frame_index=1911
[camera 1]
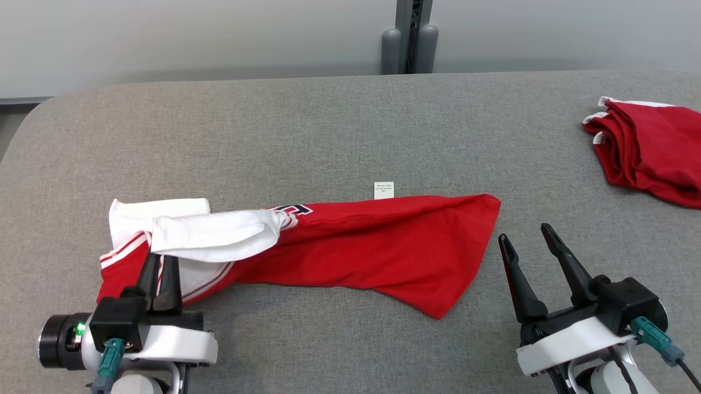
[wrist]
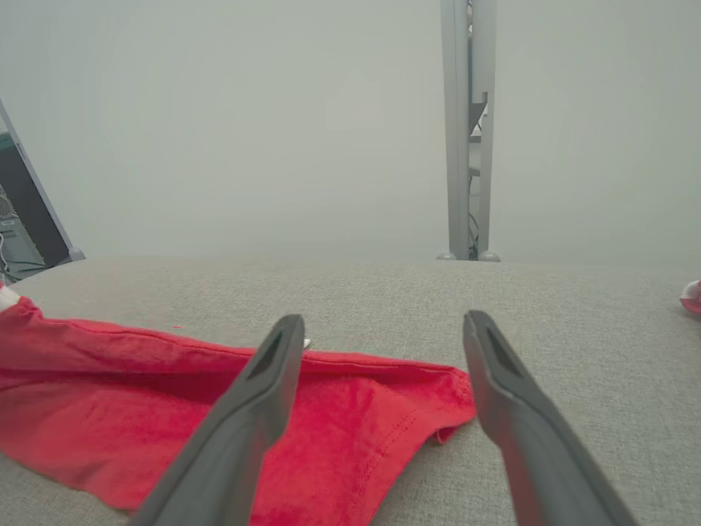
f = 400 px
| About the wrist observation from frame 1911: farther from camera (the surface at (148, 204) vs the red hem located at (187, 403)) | surface at (148, 204) |
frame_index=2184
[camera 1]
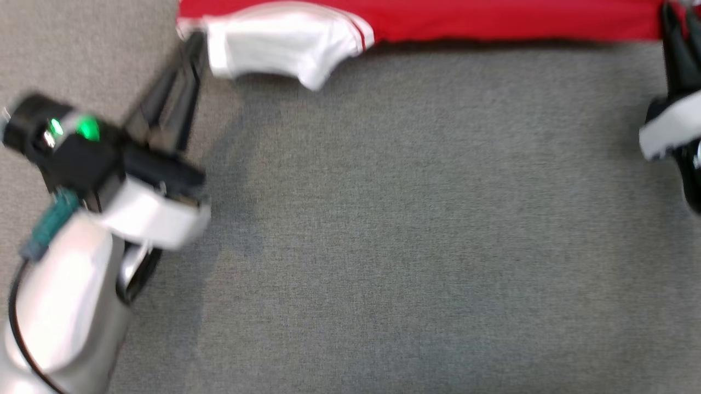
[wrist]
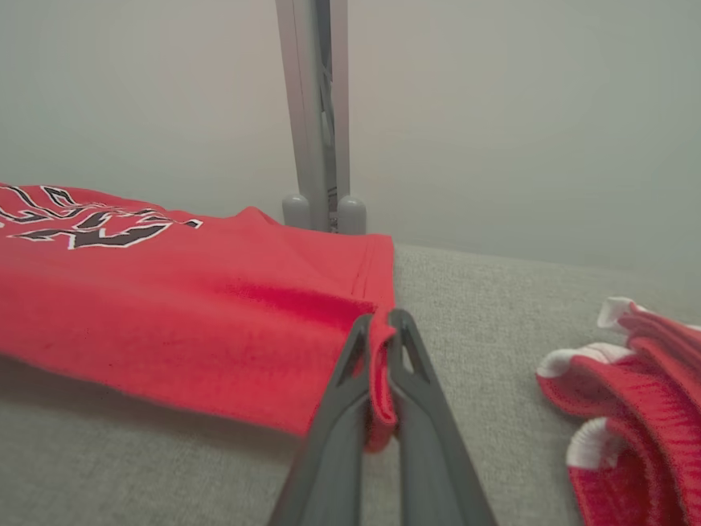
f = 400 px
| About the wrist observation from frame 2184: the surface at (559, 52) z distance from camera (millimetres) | 382 |
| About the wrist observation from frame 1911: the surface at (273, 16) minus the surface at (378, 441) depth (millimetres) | 441 |
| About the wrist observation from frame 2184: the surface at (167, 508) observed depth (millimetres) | 135 |
